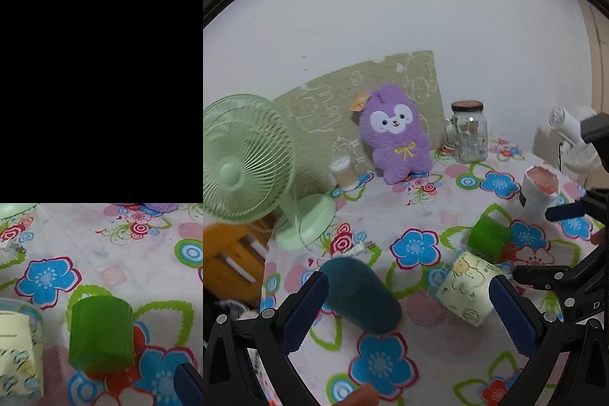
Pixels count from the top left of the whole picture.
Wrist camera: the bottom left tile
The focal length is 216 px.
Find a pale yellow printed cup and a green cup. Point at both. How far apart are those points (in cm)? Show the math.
Pale yellow printed cup: at (6, 349), depth ≈ 13.5 cm
Green cup: at (101, 335), depth ≈ 14.5 cm
Difference in the image plane ≈ 6.4 cm
Depth difference = 14.5 - 13.5 = 1.0 cm
Distance = sqrt(difference in the image plane^2 + depth difference^2) = sqrt(6.4^2 + 1.0^2) = 6.5 cm
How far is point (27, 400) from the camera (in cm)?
14.1
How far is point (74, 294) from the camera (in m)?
0.230
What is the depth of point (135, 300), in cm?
21.5
